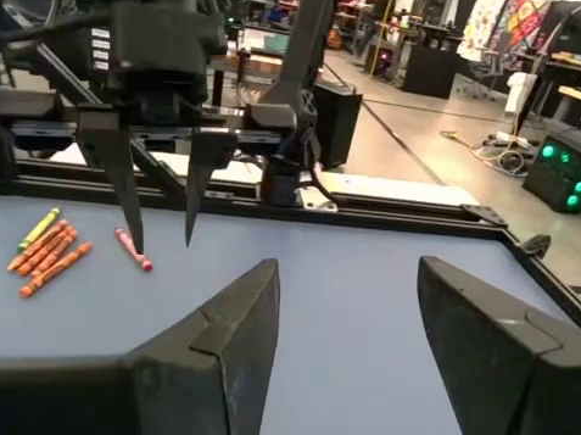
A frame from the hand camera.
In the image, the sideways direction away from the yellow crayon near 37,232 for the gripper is right.
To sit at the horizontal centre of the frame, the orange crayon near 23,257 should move right.
